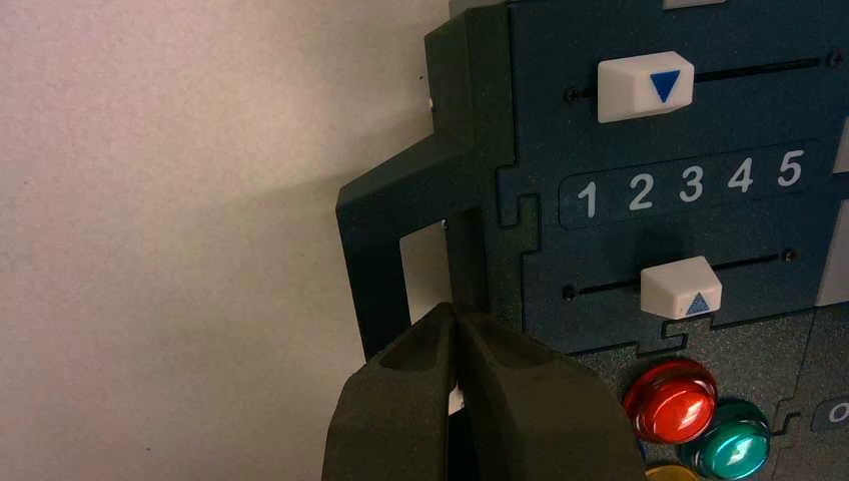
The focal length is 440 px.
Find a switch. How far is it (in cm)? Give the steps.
Pixel: (647, 80)
Endpoints: (641, 56), (649, 115)
Span in pixels = sqrt((649 - 641)**2 + (115 - 56)**2) = 60 px
Actual span ~ 1.4 cm
Depth = focal length * actual span / span in pixels = 440 * 1.4 / 60 = 10.3 cm
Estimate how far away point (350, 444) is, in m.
0.069
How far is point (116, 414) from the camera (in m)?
0.222
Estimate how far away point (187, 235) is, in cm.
19.3
